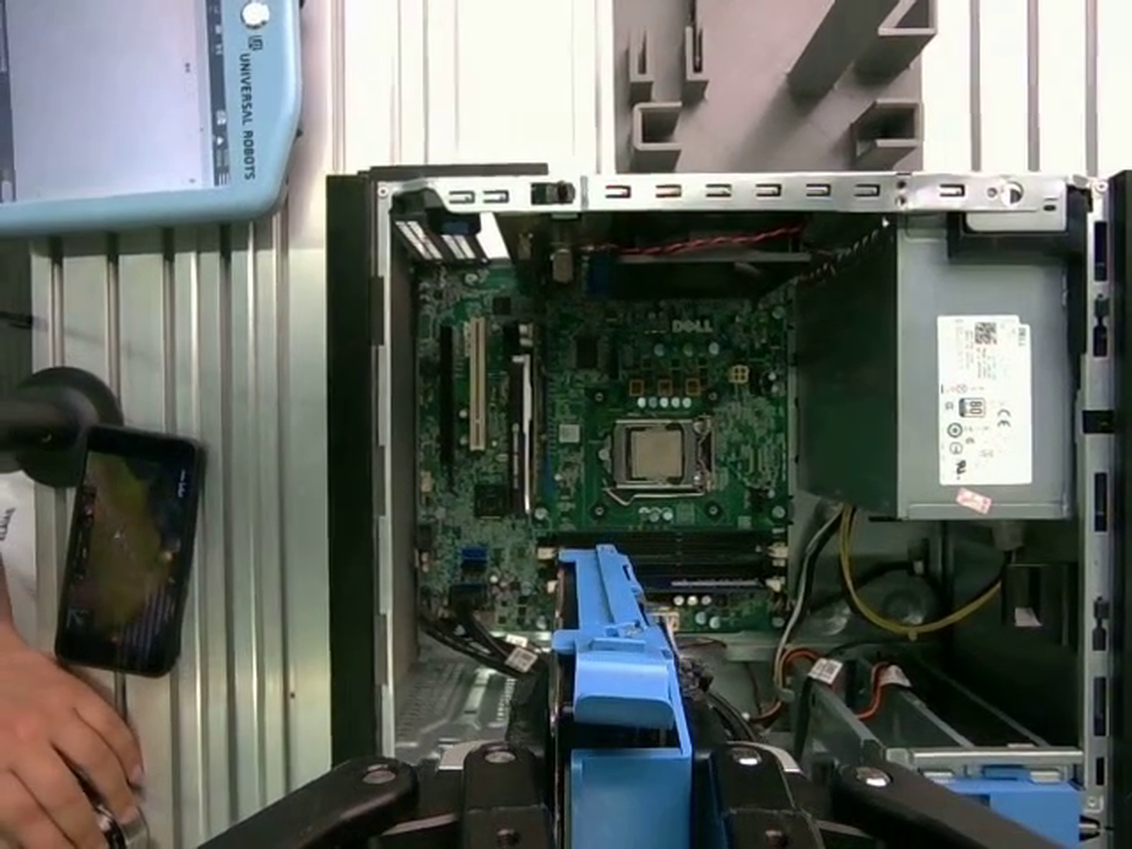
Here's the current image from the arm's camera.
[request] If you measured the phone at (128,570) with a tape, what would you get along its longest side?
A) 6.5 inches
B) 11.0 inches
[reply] A
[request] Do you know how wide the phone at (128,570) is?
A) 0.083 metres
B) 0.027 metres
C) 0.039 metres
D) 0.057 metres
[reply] A
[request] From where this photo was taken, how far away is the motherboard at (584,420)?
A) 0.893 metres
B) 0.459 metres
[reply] B
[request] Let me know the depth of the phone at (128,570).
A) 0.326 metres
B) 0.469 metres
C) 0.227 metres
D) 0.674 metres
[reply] B
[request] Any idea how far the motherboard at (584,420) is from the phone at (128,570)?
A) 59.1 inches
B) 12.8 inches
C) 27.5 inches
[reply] B
